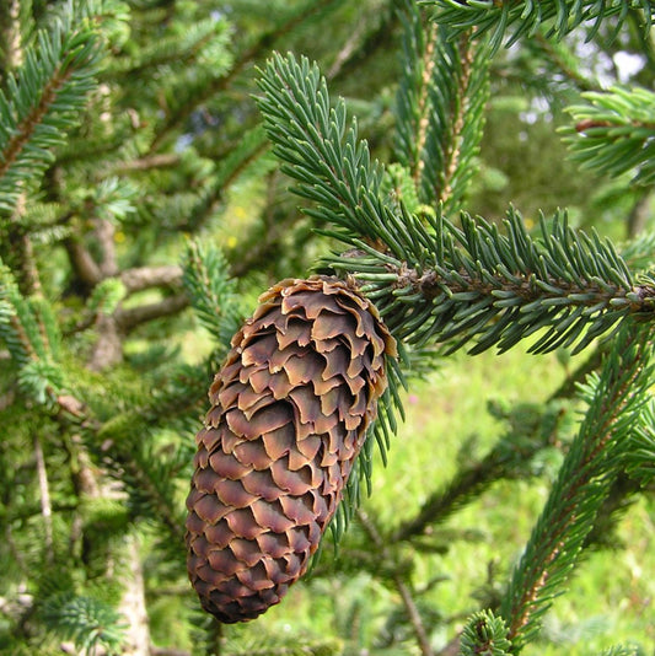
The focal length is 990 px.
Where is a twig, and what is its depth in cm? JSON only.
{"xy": [44, 499], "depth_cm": 41.7}
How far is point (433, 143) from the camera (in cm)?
35.2
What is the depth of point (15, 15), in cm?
39.7
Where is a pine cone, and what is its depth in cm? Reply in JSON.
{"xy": [280, 442], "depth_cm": 24.7}
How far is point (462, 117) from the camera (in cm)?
34.5
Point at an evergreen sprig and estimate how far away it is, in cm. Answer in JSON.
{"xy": [580, 483], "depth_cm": 31.2}
